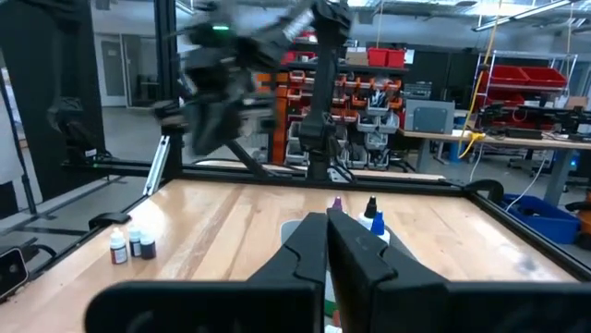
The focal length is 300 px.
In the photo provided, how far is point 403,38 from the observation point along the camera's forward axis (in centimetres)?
440.5

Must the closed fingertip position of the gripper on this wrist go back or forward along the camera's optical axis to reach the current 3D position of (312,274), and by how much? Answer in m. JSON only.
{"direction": "back", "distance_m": 0.049}

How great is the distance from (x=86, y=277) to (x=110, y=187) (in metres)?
2.877

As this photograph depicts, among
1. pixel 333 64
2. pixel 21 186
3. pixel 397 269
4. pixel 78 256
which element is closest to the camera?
pixel 397 269

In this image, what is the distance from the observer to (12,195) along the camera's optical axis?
6.747ft

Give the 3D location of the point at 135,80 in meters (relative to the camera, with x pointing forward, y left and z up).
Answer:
(4.201, 2.295, 1.230)

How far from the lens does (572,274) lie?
0.438 meters

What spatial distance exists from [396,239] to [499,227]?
0.371 meters

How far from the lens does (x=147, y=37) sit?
4.090m

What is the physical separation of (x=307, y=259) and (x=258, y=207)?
548 mm

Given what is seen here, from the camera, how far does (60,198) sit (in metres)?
2.467

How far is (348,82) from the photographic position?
2.194m

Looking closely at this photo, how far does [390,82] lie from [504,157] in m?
2.730

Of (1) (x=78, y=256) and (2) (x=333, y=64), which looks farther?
(2) (x=333, y=64)

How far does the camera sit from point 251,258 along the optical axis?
1.425ft

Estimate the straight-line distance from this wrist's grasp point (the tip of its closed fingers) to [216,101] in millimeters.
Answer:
334

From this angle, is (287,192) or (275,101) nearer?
(275,101)

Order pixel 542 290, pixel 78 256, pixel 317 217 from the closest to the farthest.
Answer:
1. pixel 542 290
2. pixel 317 217
3. pixel 78 256

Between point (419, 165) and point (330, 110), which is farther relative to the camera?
point (419, 165)

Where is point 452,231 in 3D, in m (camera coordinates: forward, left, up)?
(0.551, -0.287, -0.118)

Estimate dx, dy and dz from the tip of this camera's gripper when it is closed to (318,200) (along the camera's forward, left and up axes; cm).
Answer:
(55.1, -3.6, -5.3)

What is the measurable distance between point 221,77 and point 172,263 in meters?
0.265

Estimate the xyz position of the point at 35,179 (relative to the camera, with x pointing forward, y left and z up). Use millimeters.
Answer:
(2201, 1950, -90)

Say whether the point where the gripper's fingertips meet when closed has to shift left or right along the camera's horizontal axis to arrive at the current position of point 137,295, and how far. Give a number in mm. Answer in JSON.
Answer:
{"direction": "left", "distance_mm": 29}

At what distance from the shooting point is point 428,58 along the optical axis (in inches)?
152.61

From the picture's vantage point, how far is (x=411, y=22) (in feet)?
14.306

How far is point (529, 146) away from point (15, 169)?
3703 mm
